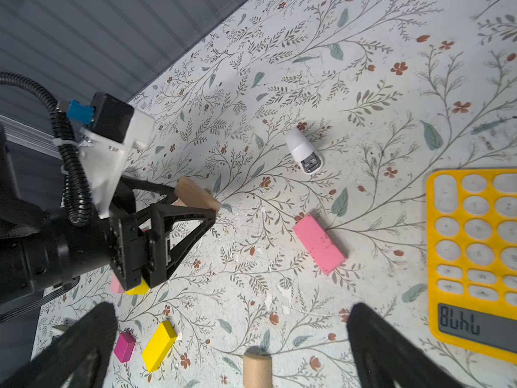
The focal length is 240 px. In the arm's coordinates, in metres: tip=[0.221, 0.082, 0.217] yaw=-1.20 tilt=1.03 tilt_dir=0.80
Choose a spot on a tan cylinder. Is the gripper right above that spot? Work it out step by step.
Tan cylinder: pixel (257, 372)
Spot straight below the gripper: (344, 301)
Offset right in the picture: about -0.101 m
Offset up in the picture: about -0.068 m
Picture right, in the arm's axes = (cos(yaw), sin(yaw)) = (cos(-1.20), sin(-1.20)) = (0.362, -0.932)
Picture up, in the arm's axes = (-sin(yaw), cos(yaw)) = (0.932, 0.362)
Move = offset right * picture right + offset up * picture up = -0.101 * (0.362, -0.932) + (-0.068) * (0.932, 0.362) = (-0.100, 0.070) m
Target = tip + move = (0.221, 0.082) + (-0.100, 0.070) = (0.121, 0.152) m
Distance to move = sqrt((-0.100)^2 + 0.070^2) = 0.122 m
Lined up (within 0.02 m)? 0.122 >= 0.02, so no
